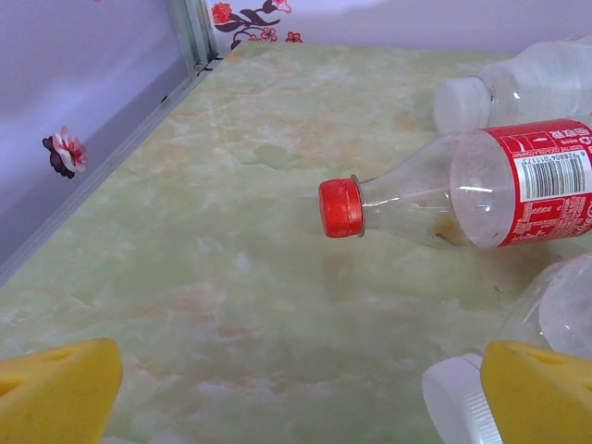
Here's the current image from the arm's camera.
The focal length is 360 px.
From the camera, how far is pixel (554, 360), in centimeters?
7.5 cm
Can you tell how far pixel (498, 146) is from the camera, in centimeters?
16.7 cm
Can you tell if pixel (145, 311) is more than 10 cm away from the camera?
Yes
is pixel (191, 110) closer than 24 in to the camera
Yes
